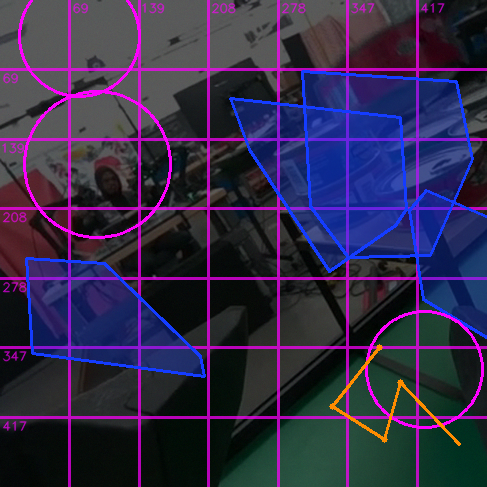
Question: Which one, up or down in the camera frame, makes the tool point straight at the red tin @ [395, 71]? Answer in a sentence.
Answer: Aiming the end effector at the red tin @ [395, 71] requires, in the camera image, a move up.

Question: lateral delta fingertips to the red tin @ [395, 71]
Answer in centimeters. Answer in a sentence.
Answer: I need to move sideways to line up with the red tin @ [395, 71], and the move is 3.3 centimetres right.

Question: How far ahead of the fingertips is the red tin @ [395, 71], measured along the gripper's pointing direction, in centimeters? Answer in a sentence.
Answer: The approach depth from the fingertips to the red tin @ [395, 71] is about 14.8 centimetres.

